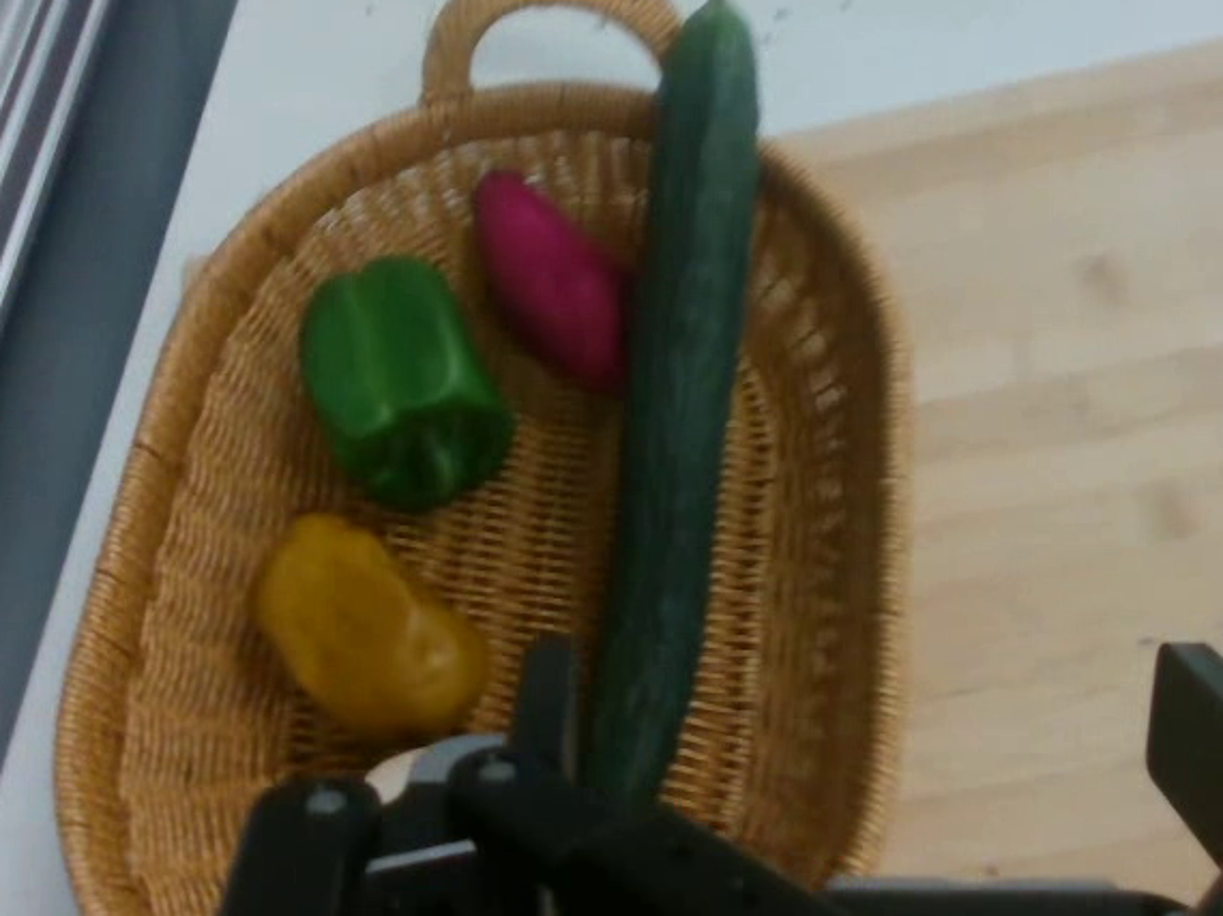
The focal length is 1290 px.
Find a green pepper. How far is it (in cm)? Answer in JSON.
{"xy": [417, 421], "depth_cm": 45.0}
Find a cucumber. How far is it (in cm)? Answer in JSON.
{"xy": [704, 174], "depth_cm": 43.2}
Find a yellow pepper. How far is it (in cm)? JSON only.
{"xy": [389, 659], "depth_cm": 42.4}
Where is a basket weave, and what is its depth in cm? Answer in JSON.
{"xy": [183, 717], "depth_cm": 45.2}
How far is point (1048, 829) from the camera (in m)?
0.429
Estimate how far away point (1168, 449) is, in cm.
47.8
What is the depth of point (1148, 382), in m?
0.489
